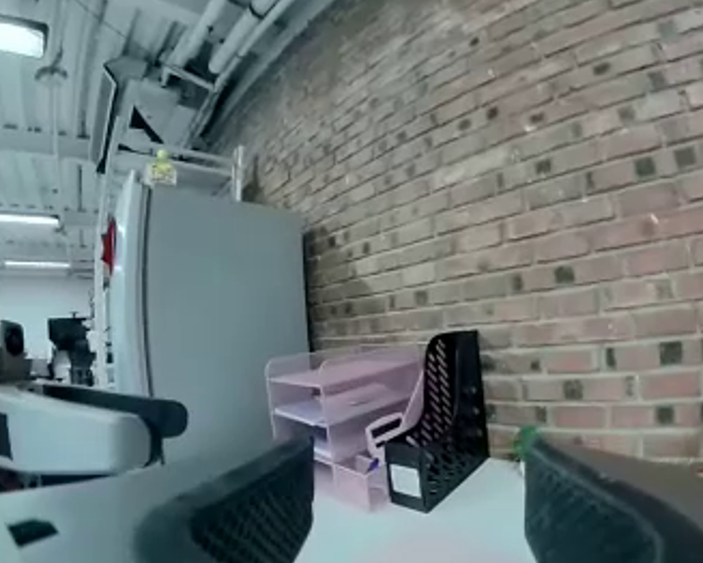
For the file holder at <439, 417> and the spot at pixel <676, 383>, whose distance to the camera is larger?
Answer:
file holder at <439, 417>
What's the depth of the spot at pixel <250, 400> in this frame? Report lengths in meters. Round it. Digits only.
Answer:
0.90
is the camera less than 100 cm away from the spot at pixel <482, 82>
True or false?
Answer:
True
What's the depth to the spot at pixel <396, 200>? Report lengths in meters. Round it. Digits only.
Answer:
0.89
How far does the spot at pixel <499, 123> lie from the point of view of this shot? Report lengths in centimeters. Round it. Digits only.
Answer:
66
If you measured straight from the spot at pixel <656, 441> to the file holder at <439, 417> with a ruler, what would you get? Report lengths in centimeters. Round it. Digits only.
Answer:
45
